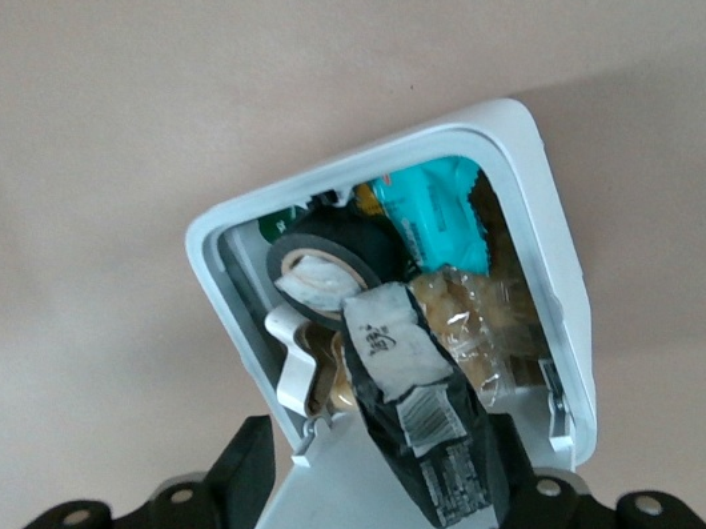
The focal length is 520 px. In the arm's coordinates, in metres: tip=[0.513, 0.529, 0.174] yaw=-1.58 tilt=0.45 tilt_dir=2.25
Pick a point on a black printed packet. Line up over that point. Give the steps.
Black printed packet: at (429, 440)
Spot straight below the gripper: (394, 408)
Error right in the image ≈ 0.012 m
Error up in the image ≈ -0.013 m
Image right, in the arm's axes = (cos(yaw), sin(yaw)) = (cos(-1.58), sin(-1.58)) = (-0.009, -1.000)
Image up, in the arm's axes = (-sin(yaw), cos(yaw)) = (1.000, -0.009)
Move = error right × image right + error up × image up = 0.012 × (-0.009, -1.000) + (-0.013) × (1.000, -0.009) = (-0.013, -0.012) m
Target = tip + move = (0.513, 0.529) + (-0.013, -0.012) = (0.500, 0.517) m
Distance to move = √((-0.013)² + (-0.012)²) = 0.018 m
Lined up to begin with (within 0.02 m)? 0.018 < 0.02, so yes
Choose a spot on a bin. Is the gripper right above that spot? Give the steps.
Bin: at (549, 260)
Spot straight below the gripper: (394, 408)
Error right in the image ≈ 0.044 m
Error up in the image ≈ 0.040 m
Image right, in the arm's axes = (cos(yaw), sin(yaw)) = (cos(-1.58), sin(-1.58)) = (-0.009, -1.000)
Image up, in the arm's axes = (-sin(yaw), cos(yaw)) = (1.000, -0.009)
Move = error right × image right + error up × image up = 0.044 × (-0.009, -1.000) + 0.040 × (1.000, -0.009) = (0.040, -0.044) m
Target = tip + move = (0.513, 0.529) + (0.040, -0.044) = (0.553, 0.485) m
Distance to move = √(0.040² + (-0.044)²) = 0.059 m
Lined up (within 0.02 m)? 0.059 ≥ 0.02, so no
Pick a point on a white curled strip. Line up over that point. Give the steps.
White curled strip: at (295, 360)
Spot straight below the gripper: (394, 408)
Error right in the image ≈ -0.065 m
Error up in the image ≈ -0.021 m, ignoring height (the point only appears above the landing spot because of the viewpoint)
Image right, in the arm's axes = (cos(yaw), sin(yaw)) = (cos(-1.58), sin(-1.58)) = (-0.009, -1.000)
Image up, in the arm's axes = (-sin(yaw), cos(yaw)) = (1.000, -0.009)
Move = error right × image right + error up × image up = -0.065 × (-0.009, -1.000) + (-0.021) × (1.000, -0.009) = (-0.020, 0.065) m
Target = tip + move = (0.513, 0.529) + (-0.020, 0.065) = (0.493, 0.594) m
Distance to move = √((-0.020)² + 0.065²) = 0.068 m
Lined up to begin with (within 0.02 m)? 0.068 ≥ 0.02, so no
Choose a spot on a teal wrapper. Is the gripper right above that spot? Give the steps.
Teal wrapper: at (437, 212)
Spot straight below the gripper: (394, 408)
Error right in the image ≈ 0.001 m
Error up in the image ≈ 0.055 m
Image right, in the arm's axes = (cos(yaw), sin(yaw)) = (cos(-1.58), sin(-1.58)) = (-0.009, -1.000)
Image up, in the arm's axes = (-sin(yaw), cos(yaw)) = (1.000, -0.009)
Move = error right × image right + error up × image up = 0.001 × (-0.009, -1.000) + 0.055 × (1.000, -0.009) = (0.055, -0.001) m
Target = tip + move = (0.513, 0.529) + (0.055, -0.001) = (0.568, 0.528) m
Distance to move = √(0.055² + (-0.001)²) = 0.055 m
Lined up (within 0.02 m)? 0.055 ≥ 0.02, so no
